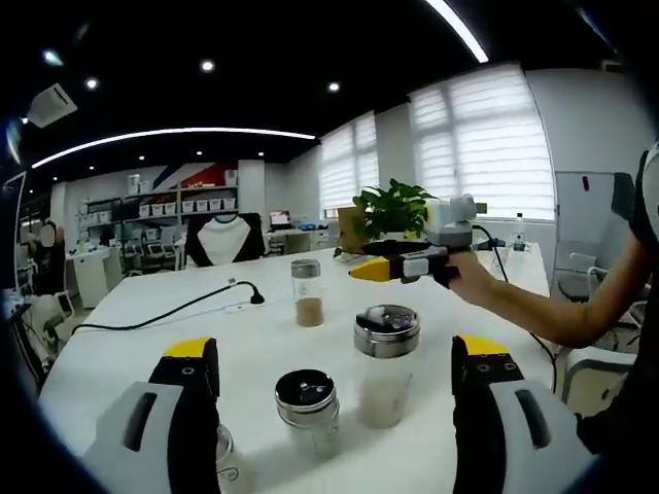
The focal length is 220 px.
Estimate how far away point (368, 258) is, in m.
1.049
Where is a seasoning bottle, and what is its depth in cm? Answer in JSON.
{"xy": [305, 270], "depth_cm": 37.7}
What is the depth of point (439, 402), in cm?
17.6
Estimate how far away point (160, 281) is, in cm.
65.3
